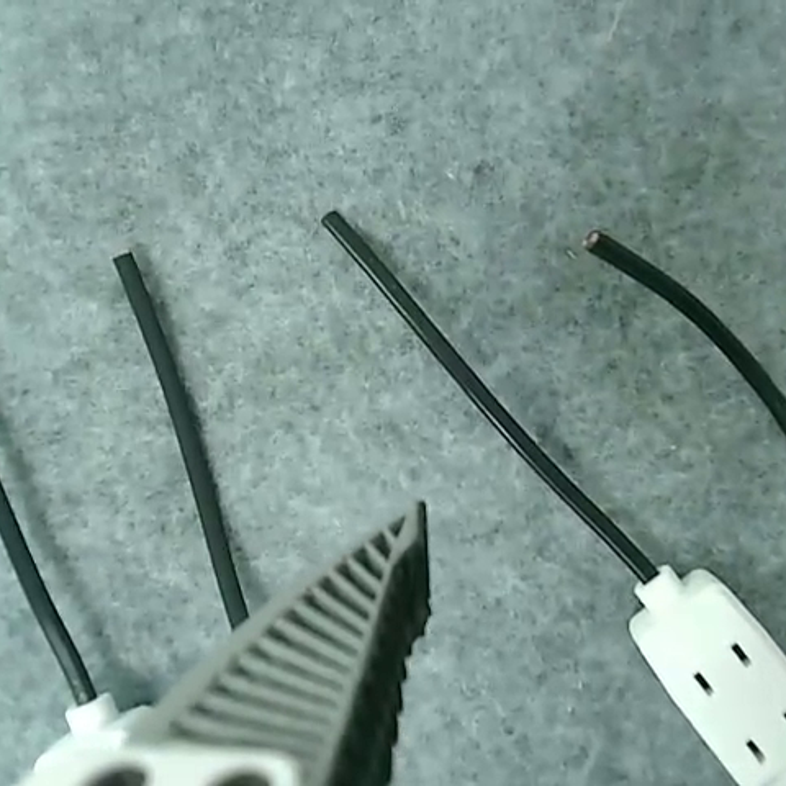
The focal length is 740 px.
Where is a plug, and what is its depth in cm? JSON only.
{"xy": [718, 664], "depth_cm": 18.2}
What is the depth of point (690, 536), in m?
0.20
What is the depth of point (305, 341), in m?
0.20
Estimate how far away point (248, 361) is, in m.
0.20
